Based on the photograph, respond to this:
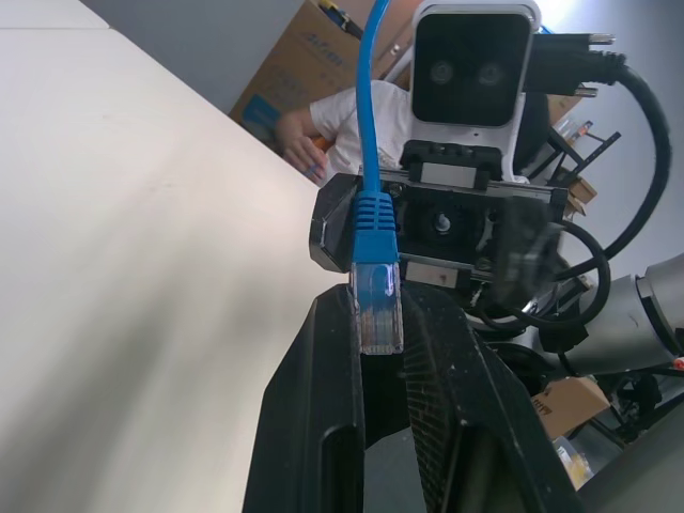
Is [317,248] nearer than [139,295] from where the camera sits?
Yes

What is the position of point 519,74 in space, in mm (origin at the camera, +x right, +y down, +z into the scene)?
(65, -67, 153)

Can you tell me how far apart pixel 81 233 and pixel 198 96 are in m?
0.356

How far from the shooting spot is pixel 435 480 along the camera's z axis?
6.7cm

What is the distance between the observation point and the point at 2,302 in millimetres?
191

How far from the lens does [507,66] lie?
153 mm

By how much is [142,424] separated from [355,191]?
15.2 cm

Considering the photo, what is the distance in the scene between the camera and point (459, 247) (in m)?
0.169

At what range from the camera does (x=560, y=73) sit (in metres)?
0.153

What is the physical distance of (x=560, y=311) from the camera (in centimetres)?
28.1

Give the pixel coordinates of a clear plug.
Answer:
[379,310]

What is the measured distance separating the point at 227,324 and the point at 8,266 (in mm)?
124

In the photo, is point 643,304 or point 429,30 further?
point 643,304

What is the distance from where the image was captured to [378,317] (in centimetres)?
9.5

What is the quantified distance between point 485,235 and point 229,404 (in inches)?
6.63

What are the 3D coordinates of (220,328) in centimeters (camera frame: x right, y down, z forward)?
(-7.9, 4.6, 27.5)

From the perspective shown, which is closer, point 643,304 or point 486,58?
point 486,58

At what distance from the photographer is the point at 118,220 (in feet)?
0.923
